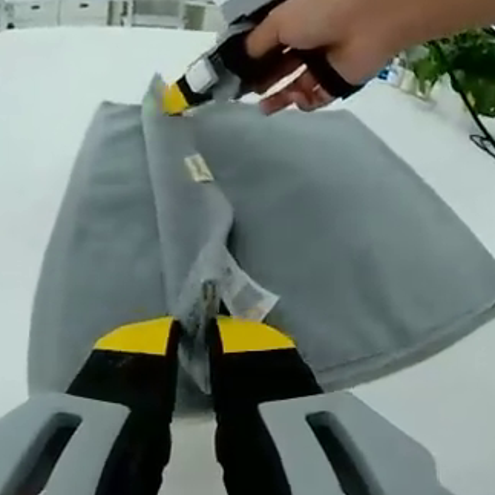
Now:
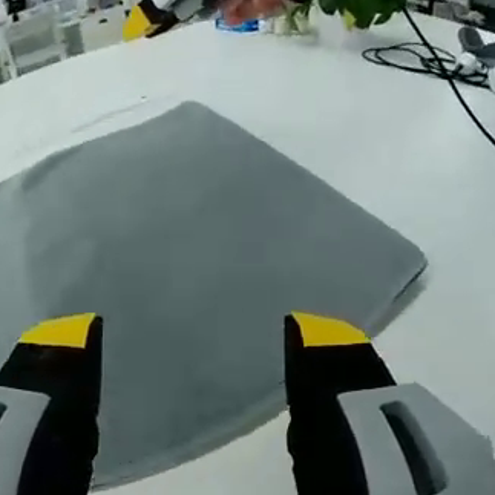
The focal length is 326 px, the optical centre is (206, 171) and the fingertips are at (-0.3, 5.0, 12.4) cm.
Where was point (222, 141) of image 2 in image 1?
[370, 151]
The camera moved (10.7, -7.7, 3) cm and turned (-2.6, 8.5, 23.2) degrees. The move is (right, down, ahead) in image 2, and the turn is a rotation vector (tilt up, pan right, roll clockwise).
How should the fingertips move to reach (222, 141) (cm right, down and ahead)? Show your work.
In image 1: (370, 151)
Lens distortion: too large to triangulate
Depth ≈ 36.7 cm
Right of the camera = (x − centre x) × depth ÷ focal length = (222 − 206) × 36.7 ÷ 326 = 1.8 cm
Down from the camera = (y − centre y) × depth ÷ focal length = (141 − 171) × 36.7 ÷ 326 = -3.4 cm
From the fingertips = (right, down, depth) − fingertips = (1.8, -3.4, 36.7) − (-0.3, 5.0, 12.4) = (2.1, -8.4, 24.3) cm
Would closing now pinch that exact spot? no
